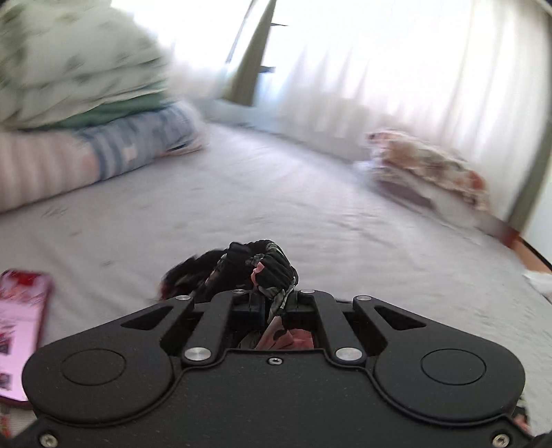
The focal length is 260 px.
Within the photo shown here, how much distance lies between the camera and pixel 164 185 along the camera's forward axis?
54.9cm

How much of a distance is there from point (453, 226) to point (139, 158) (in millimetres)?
1374

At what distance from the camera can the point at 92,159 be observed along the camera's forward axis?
1.358ft

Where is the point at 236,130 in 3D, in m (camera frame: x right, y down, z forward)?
(-0.238, -0.522, 1.487)

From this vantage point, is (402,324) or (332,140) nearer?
(402,324)

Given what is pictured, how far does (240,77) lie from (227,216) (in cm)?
127.2

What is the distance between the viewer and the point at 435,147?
1229 mm

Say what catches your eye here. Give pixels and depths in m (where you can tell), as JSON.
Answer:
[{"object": "lit screen", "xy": [19, 327]}, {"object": "striped roll", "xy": [86, 138], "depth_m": 0.410}, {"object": "pants", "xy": [266, 265]}]

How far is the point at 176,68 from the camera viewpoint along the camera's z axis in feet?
3.48

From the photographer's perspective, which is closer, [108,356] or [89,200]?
[108,356]

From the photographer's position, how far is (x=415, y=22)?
1.15 meters

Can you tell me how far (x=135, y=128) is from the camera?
0.54 metres

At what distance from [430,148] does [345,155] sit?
1.950 ft

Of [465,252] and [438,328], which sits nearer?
[438,328]

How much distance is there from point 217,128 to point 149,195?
3.279ft

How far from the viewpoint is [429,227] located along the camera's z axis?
954mm

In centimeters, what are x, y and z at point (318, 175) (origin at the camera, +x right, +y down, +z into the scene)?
(18.0, -17.6, 108.0)

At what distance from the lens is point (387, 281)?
47.3 cm
